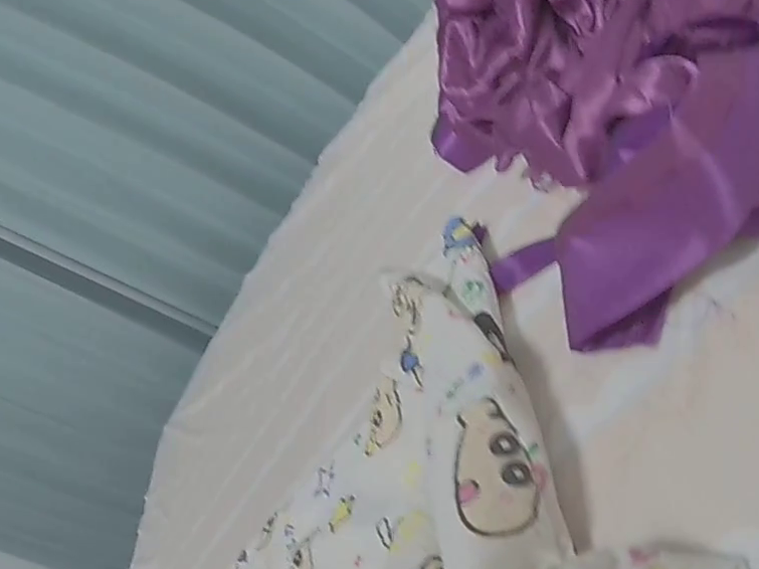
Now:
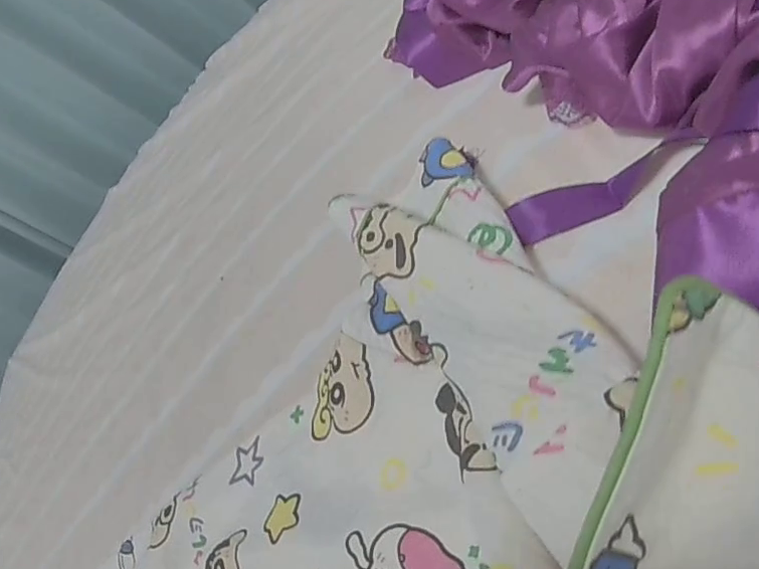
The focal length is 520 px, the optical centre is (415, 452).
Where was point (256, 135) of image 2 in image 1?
[350, 223]
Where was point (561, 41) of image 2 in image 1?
[520, 128]
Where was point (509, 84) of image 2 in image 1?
[499, 166]
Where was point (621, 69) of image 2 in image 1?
[558, 142]
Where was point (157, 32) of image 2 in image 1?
[272, 136]
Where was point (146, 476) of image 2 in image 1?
[260, 502]
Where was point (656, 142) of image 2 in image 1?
[584, 195]
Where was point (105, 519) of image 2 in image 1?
[231, 538]
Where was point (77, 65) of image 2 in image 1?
[210, 168]
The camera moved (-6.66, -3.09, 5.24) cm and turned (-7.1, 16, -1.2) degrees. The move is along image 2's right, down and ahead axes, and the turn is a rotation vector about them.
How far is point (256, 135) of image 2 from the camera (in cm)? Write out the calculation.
Match in image 1: (350, 223)
Lens distortion: too large to triangulate
Depth: about 44.6 cm
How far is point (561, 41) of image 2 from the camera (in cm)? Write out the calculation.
Match in image 1: (520, 128)
Lens distortion: too large to triangulate
Depth: about 17.2 cm
